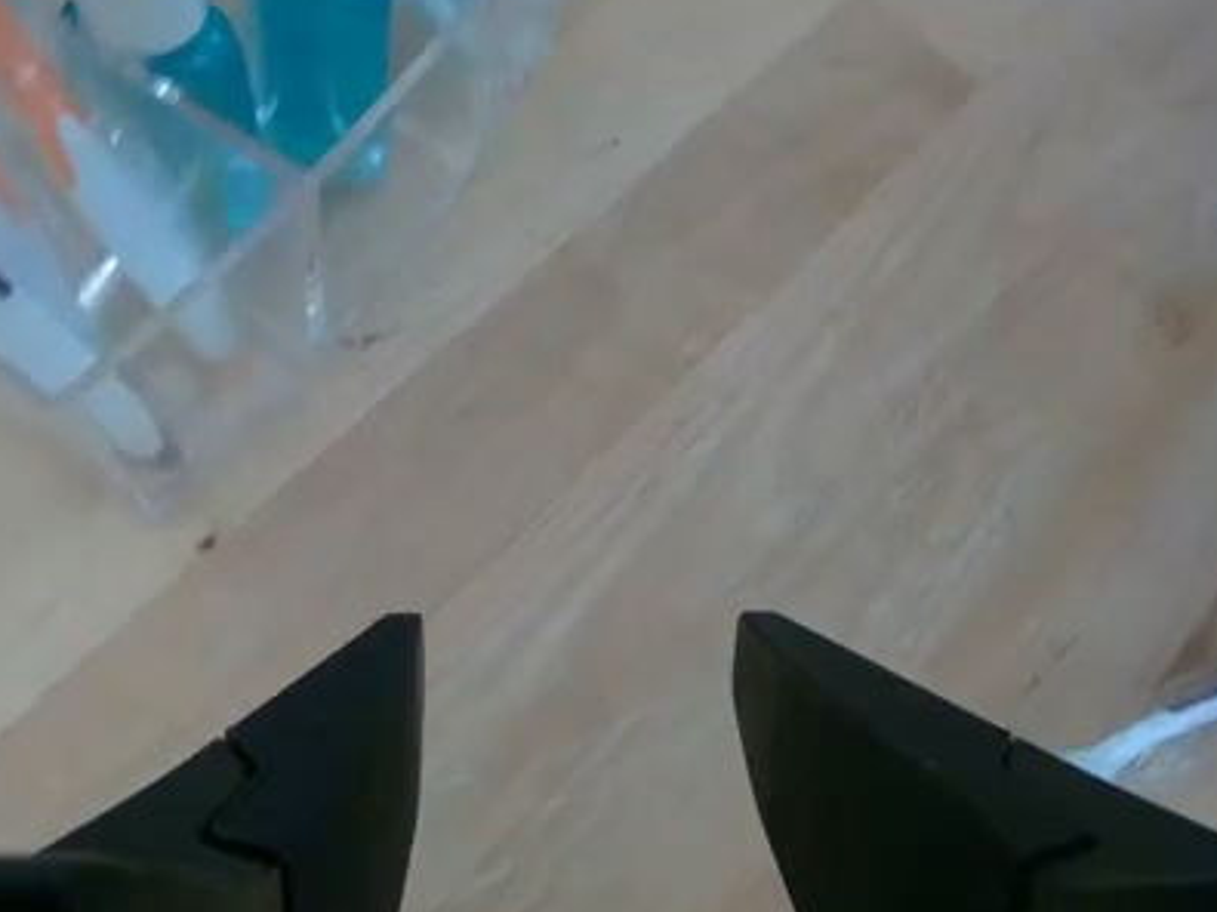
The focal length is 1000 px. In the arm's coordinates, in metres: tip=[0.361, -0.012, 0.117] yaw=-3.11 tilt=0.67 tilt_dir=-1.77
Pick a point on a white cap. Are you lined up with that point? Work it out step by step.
White cap: pixel (155, 10)
Where the gripper would land if it went straight down: (433, 717)
Gap right in the picture ≈ -0.060 m
Gap up in the picture ≈ 0.113 m
Picture right, in the arm's axes = (cos(yaw), sin(yaw)) = (cos(-3.11), sin(-3.11)) = (-1.000, -0.032)
Picture up, in the arm's axes = (-sin(yaw), cos(yaw)) = (0.032, -1.000)
Move = gap right * picture right + gap up * picture up = -0.060 * (-1.000, -0.032) + 0.113 * (0.032, -1.000) = (0.064, -0.111) m
Target = tip + move = (0.361, -0.012) + (0.064, -0.111) = (0.425, -0.123) m
Distance to move = sqrt(0.064^2 + (-0.111)^2) = 0.128 m
Lined up (within 0.02 m)? 0.128 >= 0.02, so no
